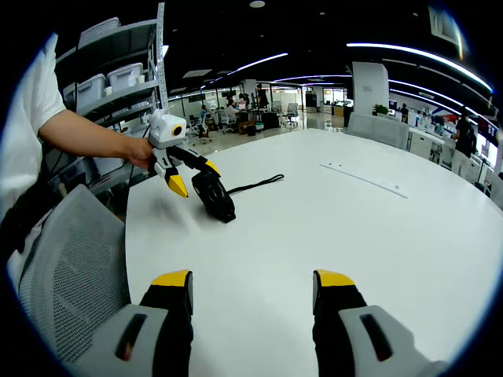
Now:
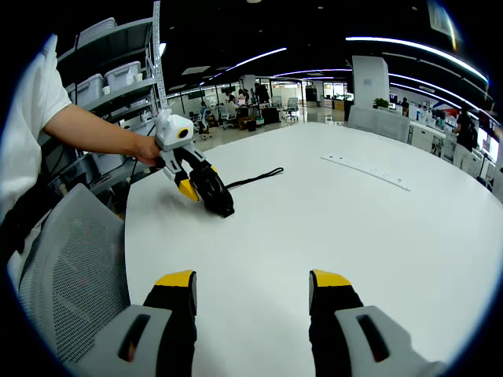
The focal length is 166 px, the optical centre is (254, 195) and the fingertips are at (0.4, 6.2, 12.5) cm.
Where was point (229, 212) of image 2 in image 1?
[230, 217]
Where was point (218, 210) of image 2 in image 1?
[220, 216]
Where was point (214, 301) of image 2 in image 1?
[214, 306]
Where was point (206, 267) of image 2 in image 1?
[205, 271]
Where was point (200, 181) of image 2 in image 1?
[201, 186]
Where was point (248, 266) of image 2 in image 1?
[249, 271]
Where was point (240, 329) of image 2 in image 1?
[240, 334]
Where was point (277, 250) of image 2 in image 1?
[277, 256]
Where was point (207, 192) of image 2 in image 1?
[209, 196]
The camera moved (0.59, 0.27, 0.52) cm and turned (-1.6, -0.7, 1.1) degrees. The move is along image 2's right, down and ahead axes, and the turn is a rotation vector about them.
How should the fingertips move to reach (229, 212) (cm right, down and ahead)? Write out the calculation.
In image 1: (230, 217)
Lens distortion: small
With the camera's turn undone = (230, 217) rotated by (1.6, 0.7, -1.1) degrees = (233, 213)
Shift in x = 233 - 229 = 4 px, too small to triangulate
Depth: about 30.4 cm
Right of the camera = (x - centre x) * depth / focal length = (229 - 254) * 30.4 / 166 = -4.6 cm
Down from the camera = (y - centre y) * depth / focal length = (212 - 195) * 30.4 / 166 = 3.1 cm
Offset = (right, down, depth) - fingertips = (-4.6, 3.1, 30.4) - (0.4, 6.2, 12.5) = (-5.0, -3.1, 17.9) cm
Between the fingers? no
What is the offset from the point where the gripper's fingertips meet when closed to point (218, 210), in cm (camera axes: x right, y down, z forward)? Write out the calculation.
In image 1: (220, 216)
Lens distortion: small
With the camera's turn undone = (220, 216) rotated by (1.6, 0.7, -1.1) degrees = (223, 212)
Shift in x = 223 - 218 = 5 px, too small to triangulate
Depth: about 30.3 cm
Right of the camera: about -6.6 cm
Down from the camera: about 2.9 cm
Offset = (right, down, depth) - fingertips = (-6.6, 2.9, 30.3) - (0.4, 6.2, 12.5) = (-7.0, -3.3, 17.8) cm
Between the fingers? no
